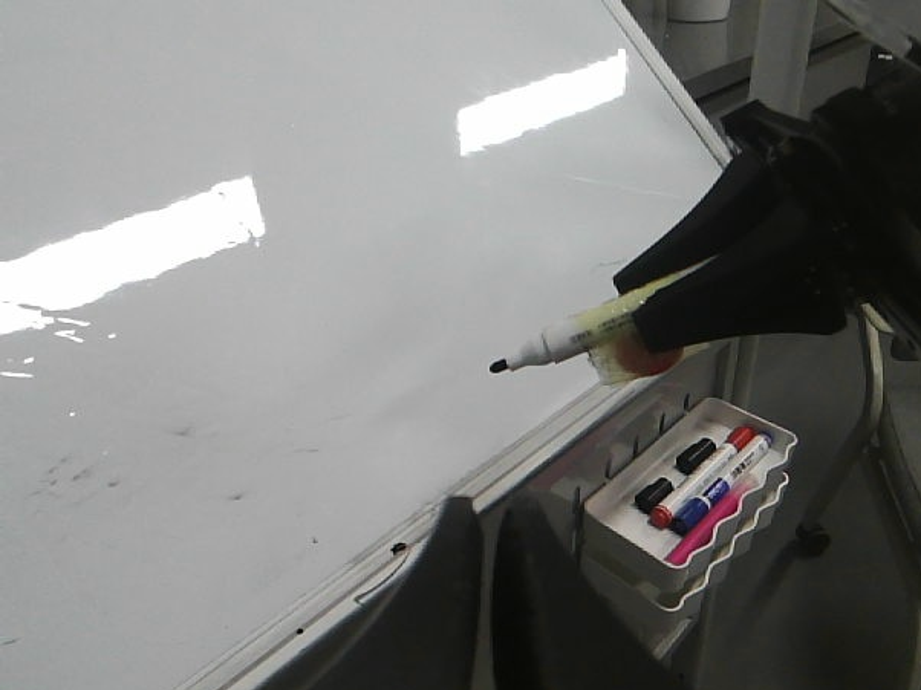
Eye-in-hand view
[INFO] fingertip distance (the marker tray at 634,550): 0.447 m
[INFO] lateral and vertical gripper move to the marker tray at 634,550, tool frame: 0.107 m right, 0.257 m down
